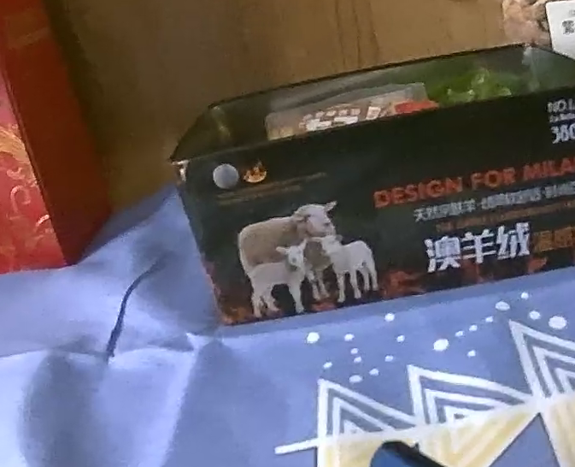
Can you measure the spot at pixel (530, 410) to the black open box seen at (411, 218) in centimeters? Straight-line distance, the spot at pixel (530, 410) to the black open box seen at (411, 218): 10.1 cm.
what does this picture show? a black box with a sheep and two lambs printed on it, sitting on a blue patterned cloth beside something red.
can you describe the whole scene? a black open-topped box with sheep and chinese writing on its side sits on a blue cloth with white dots and zigzag triangles, and there are some colourful items inside it. a red item with gold swirls stands on the left, and there's a brown wood-like surface behind. part of a dark object pokes in at the bottom edge.
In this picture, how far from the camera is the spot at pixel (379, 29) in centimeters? The photo places the spot at pixel (379, 29) at a depth of 48.2 cm.
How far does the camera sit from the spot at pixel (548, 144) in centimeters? From where the picture was taken, the spot at pixel (548, 144) is about 25.9 cm away.
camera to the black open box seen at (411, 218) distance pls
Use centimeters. In this image, the depth of the black open box seen at (411, 218) is roughly 27.6 cm.
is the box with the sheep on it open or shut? open at the top
